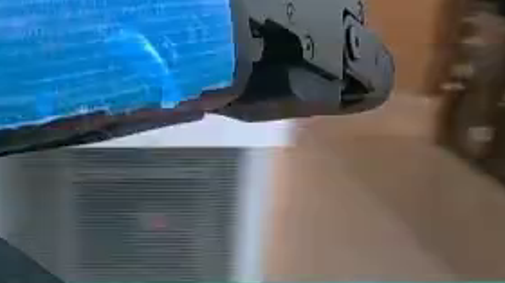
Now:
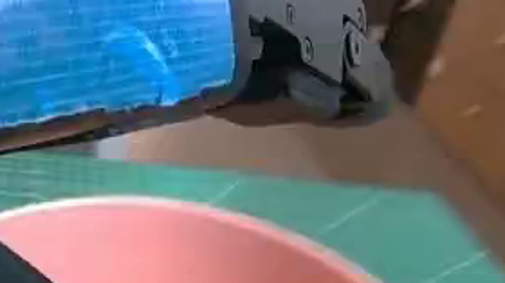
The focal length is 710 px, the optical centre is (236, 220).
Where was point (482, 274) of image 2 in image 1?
out of view
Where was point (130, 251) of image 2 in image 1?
out of view
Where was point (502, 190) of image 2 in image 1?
out of view
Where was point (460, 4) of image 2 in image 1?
out of view
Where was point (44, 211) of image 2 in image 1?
out of view
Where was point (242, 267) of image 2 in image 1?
out of view
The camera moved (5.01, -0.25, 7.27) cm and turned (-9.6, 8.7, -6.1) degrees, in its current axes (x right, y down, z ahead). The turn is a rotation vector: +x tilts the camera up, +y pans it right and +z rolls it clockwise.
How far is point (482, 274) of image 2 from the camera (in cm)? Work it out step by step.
Same point in image 1: out of view, so can't triangulate
Depth by eye ≈ 48.9 cm
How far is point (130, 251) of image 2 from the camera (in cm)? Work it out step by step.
Same point in image 1: out of view, so can't triangulate
Depth by eye ≈ 28.6 cm
